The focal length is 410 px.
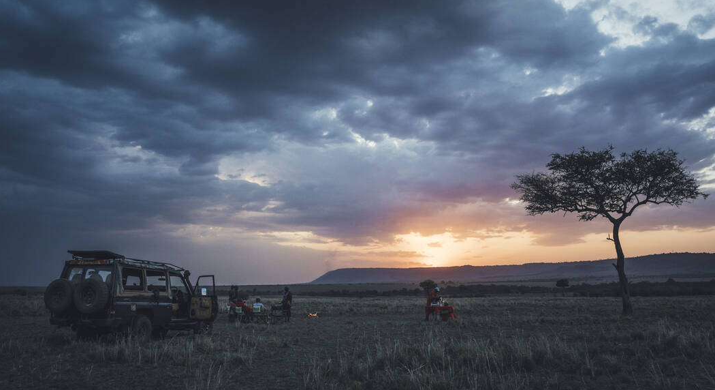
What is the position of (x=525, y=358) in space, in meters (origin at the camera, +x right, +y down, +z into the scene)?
(3.93, 3.81, 9.57)

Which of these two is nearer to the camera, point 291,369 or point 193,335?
point 291,369

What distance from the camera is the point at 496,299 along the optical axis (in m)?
48.3

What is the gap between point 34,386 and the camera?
875 centimetres

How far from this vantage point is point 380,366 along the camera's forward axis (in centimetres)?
1008

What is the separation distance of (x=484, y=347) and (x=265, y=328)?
13189 mm

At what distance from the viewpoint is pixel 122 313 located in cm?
1362

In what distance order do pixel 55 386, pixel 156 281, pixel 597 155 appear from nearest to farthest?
pixel 55 386, pixel 156 281, pixel 597 155

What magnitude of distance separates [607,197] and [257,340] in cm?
2288

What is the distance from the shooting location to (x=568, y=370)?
29.6 ft

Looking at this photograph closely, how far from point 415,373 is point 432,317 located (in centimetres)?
1892

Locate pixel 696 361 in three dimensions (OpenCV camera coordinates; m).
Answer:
(7.92, 3.89, 9.44)

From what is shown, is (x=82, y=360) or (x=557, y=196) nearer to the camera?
(x=82, y=360)

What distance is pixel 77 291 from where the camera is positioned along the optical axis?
1321 cm

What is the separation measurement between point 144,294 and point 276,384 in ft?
27.6

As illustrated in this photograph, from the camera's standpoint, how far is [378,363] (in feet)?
33.6

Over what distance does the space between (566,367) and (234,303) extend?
20278 mm

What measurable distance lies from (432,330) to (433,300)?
6181 mm

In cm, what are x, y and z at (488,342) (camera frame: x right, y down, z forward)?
(400, 449, 1252)

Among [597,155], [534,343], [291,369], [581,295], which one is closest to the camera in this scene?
[291,369]

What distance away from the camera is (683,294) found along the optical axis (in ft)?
157

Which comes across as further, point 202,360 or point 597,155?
point 597,155

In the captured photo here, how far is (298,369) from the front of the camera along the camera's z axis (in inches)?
406
